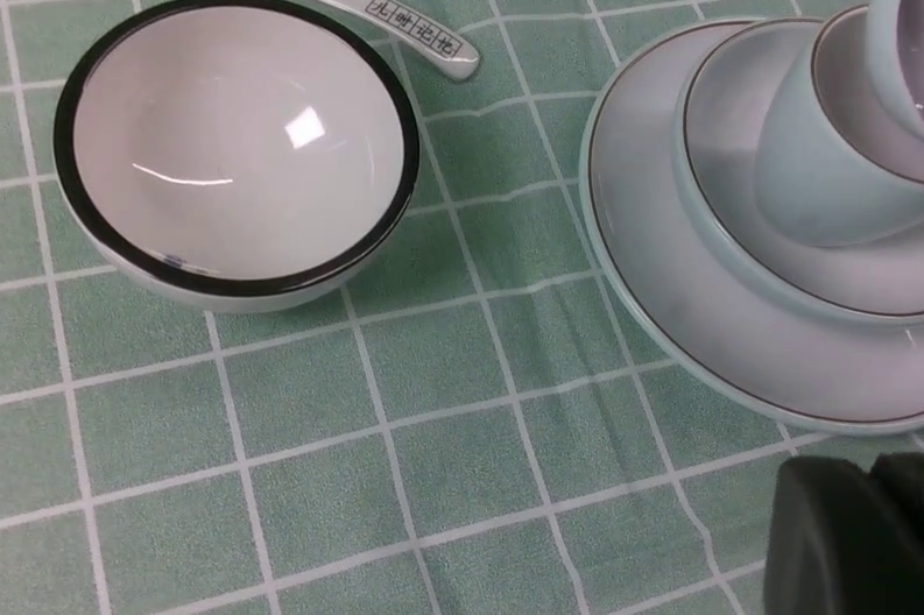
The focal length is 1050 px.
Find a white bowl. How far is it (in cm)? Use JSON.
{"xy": [238, 155], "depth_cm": 35.9}
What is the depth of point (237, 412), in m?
0.35
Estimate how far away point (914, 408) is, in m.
0.38
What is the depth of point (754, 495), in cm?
37.0
